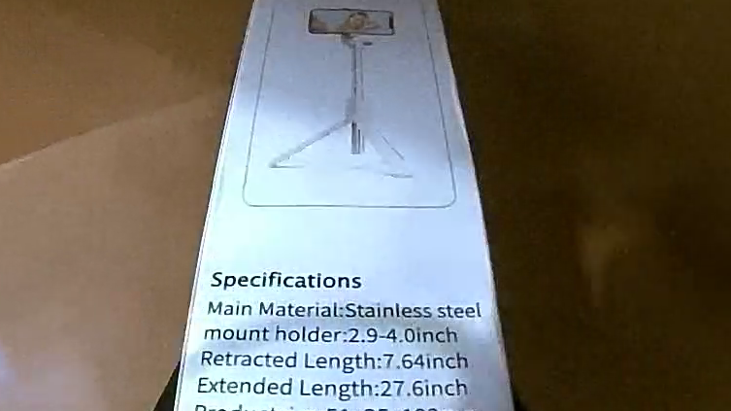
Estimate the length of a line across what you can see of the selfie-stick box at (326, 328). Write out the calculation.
True size ≈ 5.2 cm
Edges: (185, 328), (500, 328)
Apparent size = 500 − 185 = 315 px
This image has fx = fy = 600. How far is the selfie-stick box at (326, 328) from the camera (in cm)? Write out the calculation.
Depth = focal length × true size / apparent size = 600 × 5.2 / 315 = 9.9 cm
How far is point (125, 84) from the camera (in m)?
0.273
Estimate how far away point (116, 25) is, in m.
0.252
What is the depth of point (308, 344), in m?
0.094
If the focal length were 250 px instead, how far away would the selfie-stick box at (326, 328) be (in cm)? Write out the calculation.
Depth = focal length × true size / apparent size = 250 × 5.2 / 315 = 4.1 cm
